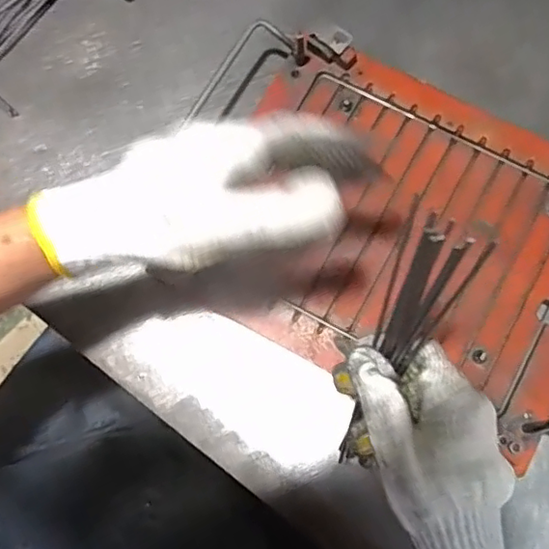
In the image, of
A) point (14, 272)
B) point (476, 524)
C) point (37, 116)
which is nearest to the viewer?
point (476, 524)

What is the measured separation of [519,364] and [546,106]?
211 mm

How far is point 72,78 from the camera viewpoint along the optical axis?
1.693ft

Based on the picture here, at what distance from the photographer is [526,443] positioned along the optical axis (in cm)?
39.8

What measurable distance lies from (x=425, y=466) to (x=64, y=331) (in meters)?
0.298

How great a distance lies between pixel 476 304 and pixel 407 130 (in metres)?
0.149

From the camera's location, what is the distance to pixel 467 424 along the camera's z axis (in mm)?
289

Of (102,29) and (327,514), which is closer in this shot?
(327,514)

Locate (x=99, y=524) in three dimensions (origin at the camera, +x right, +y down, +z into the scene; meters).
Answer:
(-0.090, 0.129, 0.304)

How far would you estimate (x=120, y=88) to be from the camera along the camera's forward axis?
1.678 feet

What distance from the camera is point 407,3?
0.526 meters

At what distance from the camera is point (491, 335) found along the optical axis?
422 millimetres

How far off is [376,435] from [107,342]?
23.9cm

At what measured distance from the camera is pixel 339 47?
0.475 m

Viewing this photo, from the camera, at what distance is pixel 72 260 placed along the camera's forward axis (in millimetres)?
299

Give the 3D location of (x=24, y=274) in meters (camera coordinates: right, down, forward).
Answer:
(-0.128, 0.000, 0.310)

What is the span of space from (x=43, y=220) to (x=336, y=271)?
21.6 cm

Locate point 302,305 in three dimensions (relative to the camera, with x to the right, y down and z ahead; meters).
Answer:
(0.021, 0.023, 0.439)

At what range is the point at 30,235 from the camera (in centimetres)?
29.9

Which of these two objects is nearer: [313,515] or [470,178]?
[313,515]

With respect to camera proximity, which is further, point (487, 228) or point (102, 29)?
point (102, 29)

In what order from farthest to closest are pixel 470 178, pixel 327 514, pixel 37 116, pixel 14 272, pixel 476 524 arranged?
pixel 37 116
pixel 470 178
pixel 327 514
pixel 14 272
pixel 476 524

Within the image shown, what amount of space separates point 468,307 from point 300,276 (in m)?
0.125
